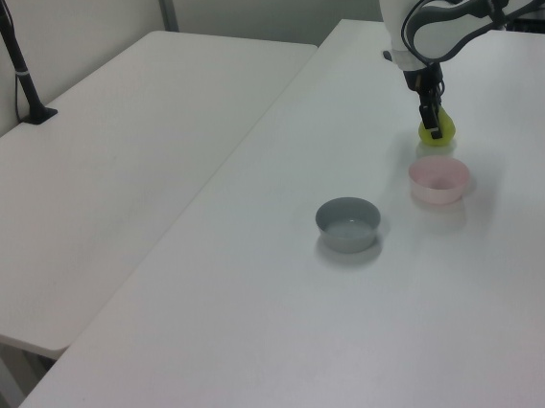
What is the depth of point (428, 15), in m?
0.99
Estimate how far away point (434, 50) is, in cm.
100.4
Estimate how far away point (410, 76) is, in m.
1.18
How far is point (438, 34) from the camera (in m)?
0.98
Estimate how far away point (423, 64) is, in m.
1.14
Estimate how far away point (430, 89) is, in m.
1.18
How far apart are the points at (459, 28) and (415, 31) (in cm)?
7.3
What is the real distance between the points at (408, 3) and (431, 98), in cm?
21.0
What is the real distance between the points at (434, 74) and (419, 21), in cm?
19.4
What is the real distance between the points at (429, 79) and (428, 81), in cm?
0.4
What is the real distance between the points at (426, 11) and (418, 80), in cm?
20.1
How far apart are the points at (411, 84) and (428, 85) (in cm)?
3.6
